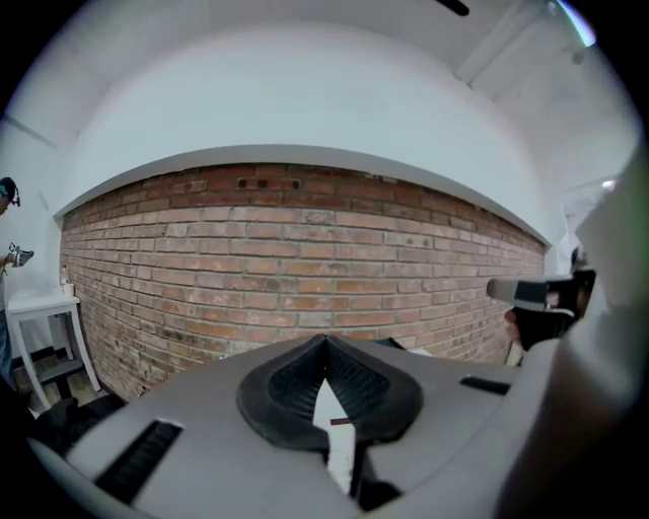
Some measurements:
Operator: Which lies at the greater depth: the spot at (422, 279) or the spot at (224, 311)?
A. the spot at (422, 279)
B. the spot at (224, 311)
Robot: A
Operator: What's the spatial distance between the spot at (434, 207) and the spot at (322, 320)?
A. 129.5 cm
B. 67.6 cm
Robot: B
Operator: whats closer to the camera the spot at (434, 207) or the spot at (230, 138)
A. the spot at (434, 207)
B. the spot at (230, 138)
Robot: B
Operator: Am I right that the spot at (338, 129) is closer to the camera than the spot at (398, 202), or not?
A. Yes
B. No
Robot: A
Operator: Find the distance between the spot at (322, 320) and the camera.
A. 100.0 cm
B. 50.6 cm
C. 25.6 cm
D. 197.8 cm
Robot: B
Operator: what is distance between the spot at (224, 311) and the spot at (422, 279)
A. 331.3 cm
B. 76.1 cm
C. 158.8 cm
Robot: B
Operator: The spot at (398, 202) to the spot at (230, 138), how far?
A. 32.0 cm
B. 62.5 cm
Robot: B
